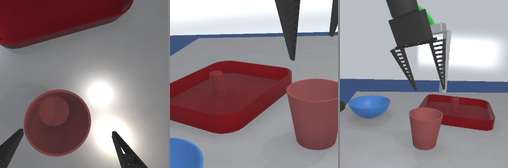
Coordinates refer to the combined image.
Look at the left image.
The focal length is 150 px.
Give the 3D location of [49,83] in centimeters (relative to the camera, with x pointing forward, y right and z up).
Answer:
(27.7, -6.5, 0.1)

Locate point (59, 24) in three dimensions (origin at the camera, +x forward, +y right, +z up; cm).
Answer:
(27.7, -4.6, 10.9)

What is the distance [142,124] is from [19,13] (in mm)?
323

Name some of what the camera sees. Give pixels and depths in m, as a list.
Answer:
- cup [57, 122]: 0.277 m

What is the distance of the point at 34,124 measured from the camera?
22.5 centimetres

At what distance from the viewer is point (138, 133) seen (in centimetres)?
32.7

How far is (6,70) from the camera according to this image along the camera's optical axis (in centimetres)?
25.7

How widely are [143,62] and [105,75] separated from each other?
0.09 metres

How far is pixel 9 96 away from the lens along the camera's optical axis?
25.8 cm

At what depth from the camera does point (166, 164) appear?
34.6 centimetres

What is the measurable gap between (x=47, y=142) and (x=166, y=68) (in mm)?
289

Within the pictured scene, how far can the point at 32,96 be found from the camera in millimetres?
269

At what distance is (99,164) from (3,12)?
334 millimetres

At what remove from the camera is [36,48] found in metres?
0.27
